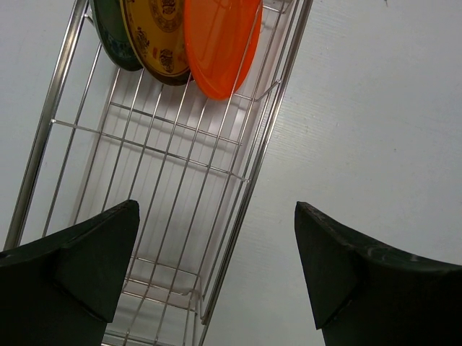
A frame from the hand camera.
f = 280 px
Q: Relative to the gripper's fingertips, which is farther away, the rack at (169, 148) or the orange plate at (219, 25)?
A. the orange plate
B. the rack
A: A
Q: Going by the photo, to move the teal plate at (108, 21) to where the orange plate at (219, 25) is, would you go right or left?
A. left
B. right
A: B
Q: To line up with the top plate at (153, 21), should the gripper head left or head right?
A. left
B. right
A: A
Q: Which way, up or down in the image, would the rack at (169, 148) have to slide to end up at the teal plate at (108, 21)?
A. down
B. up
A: B
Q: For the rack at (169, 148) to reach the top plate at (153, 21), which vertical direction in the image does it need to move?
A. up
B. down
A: A
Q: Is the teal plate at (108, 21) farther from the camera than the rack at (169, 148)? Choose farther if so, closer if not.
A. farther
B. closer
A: B
